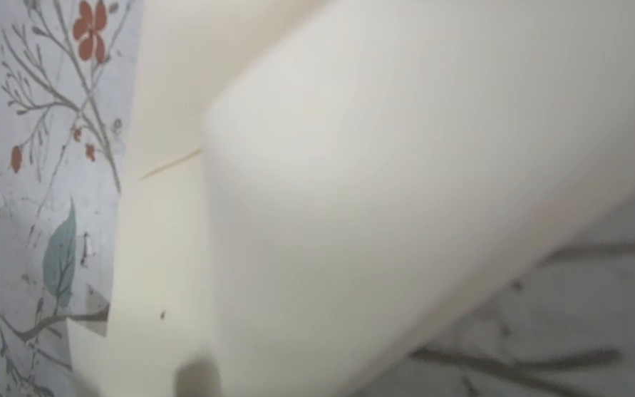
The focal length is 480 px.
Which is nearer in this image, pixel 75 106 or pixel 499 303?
pixel 499 303

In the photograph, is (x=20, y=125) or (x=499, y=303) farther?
(x=20, y=125)

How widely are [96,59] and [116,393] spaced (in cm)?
7.5

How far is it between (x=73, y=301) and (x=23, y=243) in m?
0.027

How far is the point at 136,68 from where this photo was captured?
8.6 centimetres

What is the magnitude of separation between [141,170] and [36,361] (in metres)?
0.085

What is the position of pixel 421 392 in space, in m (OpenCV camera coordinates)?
(0.013, 0.024, 0.073)

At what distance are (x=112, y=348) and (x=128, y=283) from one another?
2.0 centimetres

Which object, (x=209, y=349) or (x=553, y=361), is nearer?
(x=553, y=361)

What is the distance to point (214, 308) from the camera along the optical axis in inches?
3.43

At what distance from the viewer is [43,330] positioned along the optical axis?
128 millimetres

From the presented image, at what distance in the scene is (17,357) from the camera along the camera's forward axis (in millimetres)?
141

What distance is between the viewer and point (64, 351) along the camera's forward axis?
0.124m

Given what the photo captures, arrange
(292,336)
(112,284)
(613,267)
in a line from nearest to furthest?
(613,267) < (292,336) < (112,284)

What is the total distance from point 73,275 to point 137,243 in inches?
1.26

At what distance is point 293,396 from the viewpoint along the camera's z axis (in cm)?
8.3

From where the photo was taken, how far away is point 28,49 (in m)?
0.103

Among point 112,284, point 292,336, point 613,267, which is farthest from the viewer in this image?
point 112,284

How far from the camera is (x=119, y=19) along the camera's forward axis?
0.085m

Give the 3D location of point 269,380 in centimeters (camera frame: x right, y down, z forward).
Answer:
(-0.9, 2.9, 8.4)

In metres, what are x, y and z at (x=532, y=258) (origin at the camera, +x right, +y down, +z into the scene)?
(0.023, 0.006, 0.062)

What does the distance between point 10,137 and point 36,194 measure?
1.8 centimetres

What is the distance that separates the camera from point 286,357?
8.1cm
